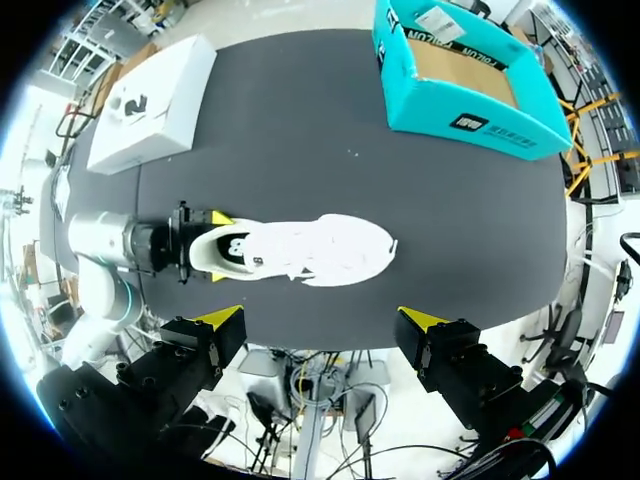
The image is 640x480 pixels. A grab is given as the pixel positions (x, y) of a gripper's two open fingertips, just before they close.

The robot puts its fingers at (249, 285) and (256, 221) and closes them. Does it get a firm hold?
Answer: Yes

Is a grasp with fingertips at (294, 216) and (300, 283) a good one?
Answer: Yes

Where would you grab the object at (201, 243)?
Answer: [[267, 284], [269, 217]]

